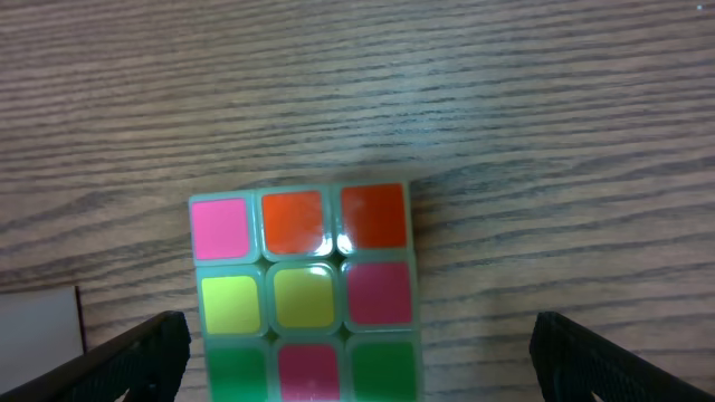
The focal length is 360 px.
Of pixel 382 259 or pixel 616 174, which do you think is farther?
pixel 616 174

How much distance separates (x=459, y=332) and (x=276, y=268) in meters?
0.085

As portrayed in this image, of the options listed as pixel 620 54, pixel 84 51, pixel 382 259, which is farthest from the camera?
pixel 84 51

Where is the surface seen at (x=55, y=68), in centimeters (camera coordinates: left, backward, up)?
(12.8, -15.4, 5.6)

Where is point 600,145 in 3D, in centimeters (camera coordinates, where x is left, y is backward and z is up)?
(-9.0, -13.1, 2.0)

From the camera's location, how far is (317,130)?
0.142 meters

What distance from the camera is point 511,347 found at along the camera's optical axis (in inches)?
5.38

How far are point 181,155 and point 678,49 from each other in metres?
0.190

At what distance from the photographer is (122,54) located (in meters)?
0.150

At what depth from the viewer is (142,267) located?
15.2 centimetres

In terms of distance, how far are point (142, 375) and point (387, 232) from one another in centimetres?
6.1

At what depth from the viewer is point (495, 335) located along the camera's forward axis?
137 millimetres

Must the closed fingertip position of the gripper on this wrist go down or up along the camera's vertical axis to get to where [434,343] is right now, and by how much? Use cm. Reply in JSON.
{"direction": "down", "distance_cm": 2.1}

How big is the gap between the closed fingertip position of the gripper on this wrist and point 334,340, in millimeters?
9

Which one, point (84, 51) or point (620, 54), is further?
point (84, 51)

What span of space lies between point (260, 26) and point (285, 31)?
0.41 inches

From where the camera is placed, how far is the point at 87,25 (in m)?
0.152

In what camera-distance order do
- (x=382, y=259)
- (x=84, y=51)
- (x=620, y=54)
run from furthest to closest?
(x=84, y=51) > (x=620, y=54) > (x=382, y=259)

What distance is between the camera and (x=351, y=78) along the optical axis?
14.0 cm

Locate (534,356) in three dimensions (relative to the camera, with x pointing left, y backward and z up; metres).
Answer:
(-0.047, -0.094, -0.041)

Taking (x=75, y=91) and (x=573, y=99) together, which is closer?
(x=573, y=99)

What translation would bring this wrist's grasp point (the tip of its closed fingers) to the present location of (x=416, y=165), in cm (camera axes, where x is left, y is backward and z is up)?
(-2.4, -4.4, 4.8)

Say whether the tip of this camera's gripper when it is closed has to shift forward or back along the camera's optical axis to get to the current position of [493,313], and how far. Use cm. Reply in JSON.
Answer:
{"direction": "forward", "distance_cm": 4.2}

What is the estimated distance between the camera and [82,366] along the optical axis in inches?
2.50

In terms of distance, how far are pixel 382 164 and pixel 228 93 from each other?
0.225 ft

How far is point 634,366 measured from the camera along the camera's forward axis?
0.210 feet

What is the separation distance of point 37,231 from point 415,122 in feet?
0.554
